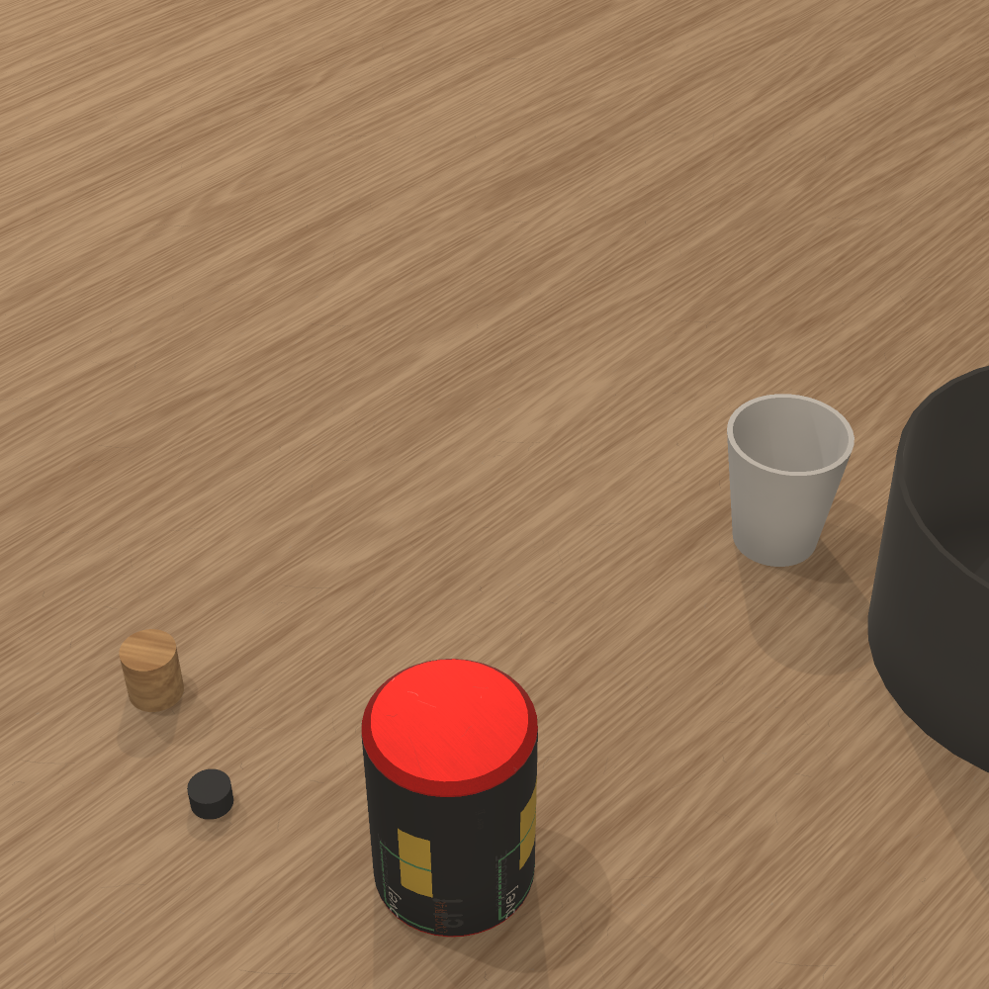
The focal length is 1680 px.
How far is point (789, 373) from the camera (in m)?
1.047
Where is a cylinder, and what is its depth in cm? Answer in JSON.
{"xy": [151, 670], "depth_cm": 82.5}
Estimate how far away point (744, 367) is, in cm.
105.2
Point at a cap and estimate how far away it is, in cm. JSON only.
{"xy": [210, 794], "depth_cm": 79.2}
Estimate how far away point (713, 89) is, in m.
1.310
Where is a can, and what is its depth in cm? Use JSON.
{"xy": [451, 795], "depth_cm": 67.6}
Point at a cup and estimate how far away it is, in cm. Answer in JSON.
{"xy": [777, 498], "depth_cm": 87.8}
